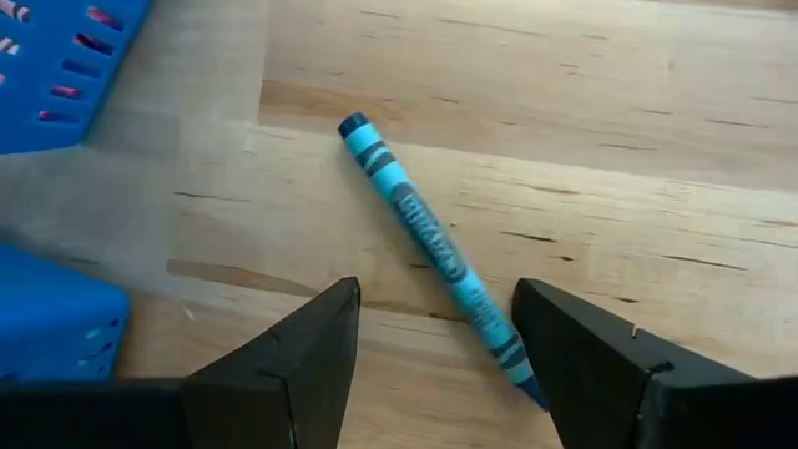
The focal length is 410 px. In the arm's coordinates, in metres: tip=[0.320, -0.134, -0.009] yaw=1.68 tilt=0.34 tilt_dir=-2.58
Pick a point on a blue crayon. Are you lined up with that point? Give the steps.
Blue crayon: at (394, 186)
Spot straight below the gripper: (446, 291)
Gap right in the picture ≈ -0.014 m
Gap up in the picture ≈ 0.028 m
Picture right, in the arm's axes = (cos(yaw), sin(yaw)) = (cos(1.68), sin(1.68)) = (-0.109, 0.994)
Picture up, in the arm's axes = (-sin(yaw), cos(yaw)) = (-0.994, -0.109)
Move = gap right × picture right + gap up × picture up = -0.014 × (-0.109, 0.994) + 0.028 × (-0.994, -0.109) = (-0.026, -0.017) m
Target = tip + move = (0.320, -0.134) + (-0.026, -0.017) = (0.294, -0.151) m
Length of the move = √((-0.026)² + (-0.017)²) = 0.031 m
Lined up (within 0.02 m)? 0.031 ≥ 0.02, so no
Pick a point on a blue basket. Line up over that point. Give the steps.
Blue basket: at (67, 38)
Spot straight below the gripper: (446, 291)
Gap right in the picture ≈ -0.085 m
Gap up in the picture ≈ 0.061 m
Picture right, in the arm's axes = (cos(yaw), sin(yaw)) = (cos(1.68), sin(1.68)) = (-0.109, 0.994)
Picture up, in the arm's axes = (-sin(yaw), cos(yaw)) = (-0.994, -0.109)
Move = gap right × picture right + gap up × picture up = -0.085 × (-0.109, 0.994) + 0.061 × (-0.994, -0.109) = (-0.051, -0.091) m
Target = tip + move = (0.320, -0.134) + (-0.051, -0.091) = (0.269, -0.225) m
Length of the move = √((-0.051)² + (-0.091)²) = 0.104 m
Already lined up (within 0.02 m)? 0.104 ≥ 0.02, so no
